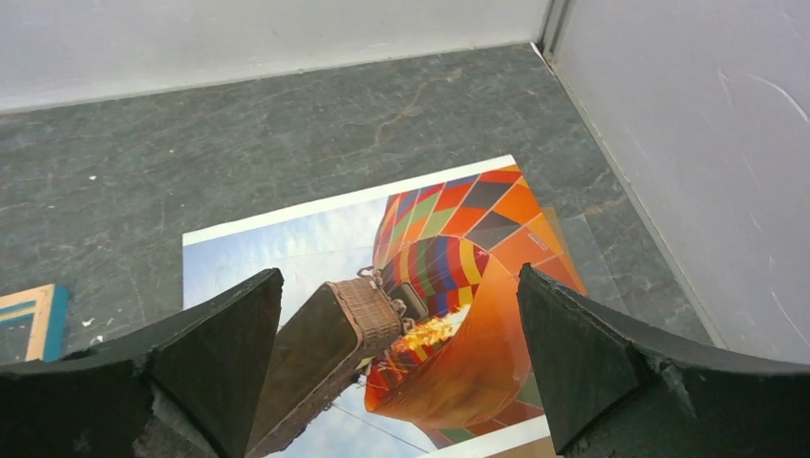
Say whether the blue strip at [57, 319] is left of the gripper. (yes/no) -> yes
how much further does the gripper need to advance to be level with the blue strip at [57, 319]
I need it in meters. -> 0.107 meters
